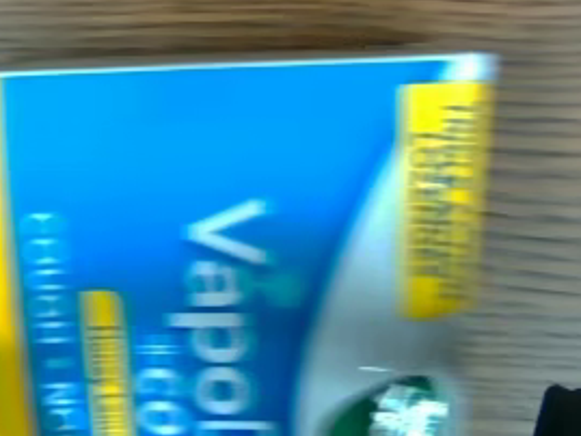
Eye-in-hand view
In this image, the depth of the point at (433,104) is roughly 9.5 cm.
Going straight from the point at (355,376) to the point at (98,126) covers 5.2 cm.
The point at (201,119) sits 9.5 cm from the camera.
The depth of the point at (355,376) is 10.7 cm.
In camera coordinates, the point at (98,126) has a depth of 9.4 cm.
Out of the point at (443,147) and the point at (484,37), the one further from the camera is the point at (484,37).
